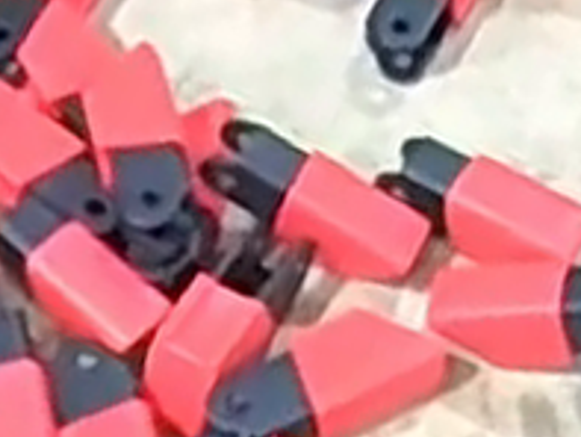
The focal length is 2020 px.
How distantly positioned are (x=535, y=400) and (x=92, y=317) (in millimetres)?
169

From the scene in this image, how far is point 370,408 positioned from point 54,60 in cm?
21.0

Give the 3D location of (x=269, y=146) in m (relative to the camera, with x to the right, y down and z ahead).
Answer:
(-0.008, -0.028, 0.791)

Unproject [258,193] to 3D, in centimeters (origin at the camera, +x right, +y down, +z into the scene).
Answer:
(-1.2, -1.0, 78.2)

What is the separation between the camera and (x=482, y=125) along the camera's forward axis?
2.759 ft

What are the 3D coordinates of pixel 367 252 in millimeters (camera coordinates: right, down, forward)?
(30, 13, 780)

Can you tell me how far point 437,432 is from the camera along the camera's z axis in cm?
74.7

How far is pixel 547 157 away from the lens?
829 millimetres

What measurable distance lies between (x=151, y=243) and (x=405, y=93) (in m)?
0.150

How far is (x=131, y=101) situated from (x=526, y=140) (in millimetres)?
167

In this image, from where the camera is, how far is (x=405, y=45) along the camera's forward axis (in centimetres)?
85.2

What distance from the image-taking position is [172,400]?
74.3cm

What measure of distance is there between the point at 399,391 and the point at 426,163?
0.100 metres

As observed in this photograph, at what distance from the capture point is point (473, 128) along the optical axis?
2.757 feet

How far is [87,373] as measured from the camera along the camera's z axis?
74.8cm

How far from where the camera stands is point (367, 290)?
2.599 feet

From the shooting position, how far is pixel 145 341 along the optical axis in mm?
750

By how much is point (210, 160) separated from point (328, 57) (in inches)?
4.26
